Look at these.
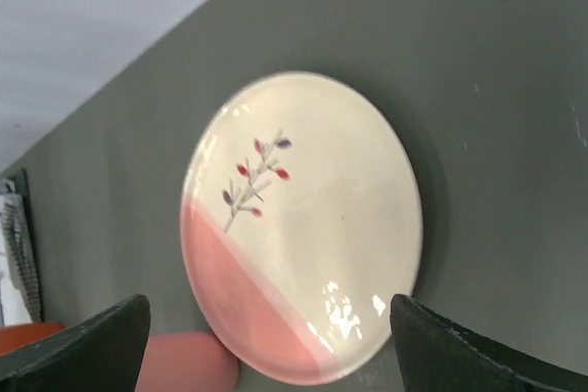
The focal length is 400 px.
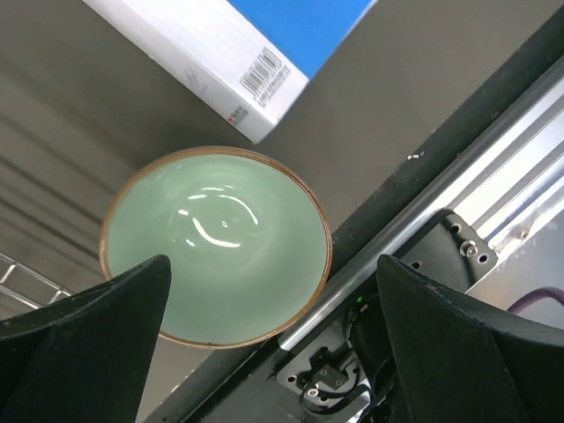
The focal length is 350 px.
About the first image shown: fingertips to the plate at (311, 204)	12.8 centimeters
